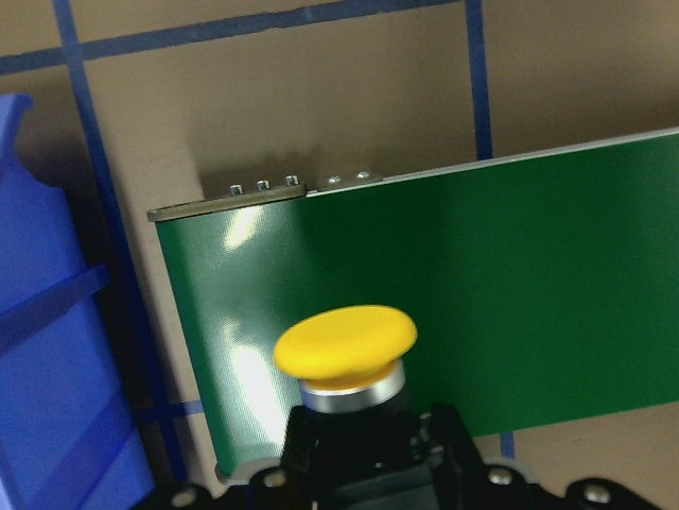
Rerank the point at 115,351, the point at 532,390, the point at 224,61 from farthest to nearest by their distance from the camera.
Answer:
1. the point at 115,351
2. the point at 224,61
3. the point at 532,390

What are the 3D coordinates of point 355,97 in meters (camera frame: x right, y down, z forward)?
(0.008, -0.098, 0.303)

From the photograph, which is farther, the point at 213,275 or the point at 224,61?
the point at 224,61

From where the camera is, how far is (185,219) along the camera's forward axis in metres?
0.247

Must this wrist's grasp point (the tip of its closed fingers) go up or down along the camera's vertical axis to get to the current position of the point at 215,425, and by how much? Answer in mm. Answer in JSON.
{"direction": "down", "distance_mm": 37}

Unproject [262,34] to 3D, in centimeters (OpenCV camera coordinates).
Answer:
(-4.7, -13.2, 29.3)

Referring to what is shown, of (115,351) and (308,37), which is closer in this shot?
(308,37)

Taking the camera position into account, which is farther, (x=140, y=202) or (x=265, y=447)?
(x=140, y=202)

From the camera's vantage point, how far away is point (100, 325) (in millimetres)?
320

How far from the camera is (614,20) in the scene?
0.297m

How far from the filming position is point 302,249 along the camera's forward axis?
0.831 feet

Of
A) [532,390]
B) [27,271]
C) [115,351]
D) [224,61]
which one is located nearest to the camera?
[27,271]

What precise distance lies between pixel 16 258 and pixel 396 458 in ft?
0.698

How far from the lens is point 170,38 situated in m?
0.292

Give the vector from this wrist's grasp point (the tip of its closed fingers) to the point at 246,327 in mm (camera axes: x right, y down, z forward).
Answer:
(-63, -20, 102)

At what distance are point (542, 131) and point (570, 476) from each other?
25.7cm

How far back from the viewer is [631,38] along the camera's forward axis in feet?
0.981

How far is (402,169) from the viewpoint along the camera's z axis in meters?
0.313

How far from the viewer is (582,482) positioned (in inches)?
4.23

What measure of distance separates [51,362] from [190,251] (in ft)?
0.316

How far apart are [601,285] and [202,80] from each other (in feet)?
0.842

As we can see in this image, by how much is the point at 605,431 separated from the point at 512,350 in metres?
0.159

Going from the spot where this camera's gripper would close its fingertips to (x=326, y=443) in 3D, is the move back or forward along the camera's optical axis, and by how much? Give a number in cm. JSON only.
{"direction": "back", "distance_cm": 2.3}

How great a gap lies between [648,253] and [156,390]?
0.318 m

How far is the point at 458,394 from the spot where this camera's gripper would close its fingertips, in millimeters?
127

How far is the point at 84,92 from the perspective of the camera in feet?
0.975

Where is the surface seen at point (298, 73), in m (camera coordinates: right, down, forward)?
(-0.026, -0.111, 0.298)
